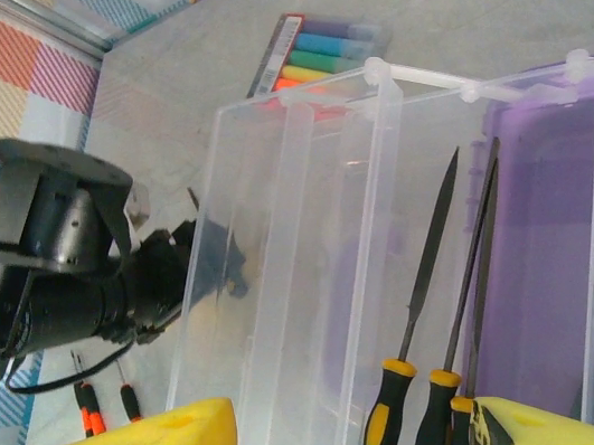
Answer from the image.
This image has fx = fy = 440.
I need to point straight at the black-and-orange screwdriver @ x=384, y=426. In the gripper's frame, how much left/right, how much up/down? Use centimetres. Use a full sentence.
It's 1.7 cm to the right and 9.6 cm down in the gripper's frame.
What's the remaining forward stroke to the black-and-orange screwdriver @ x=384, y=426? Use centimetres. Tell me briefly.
8.7 cm ahead.
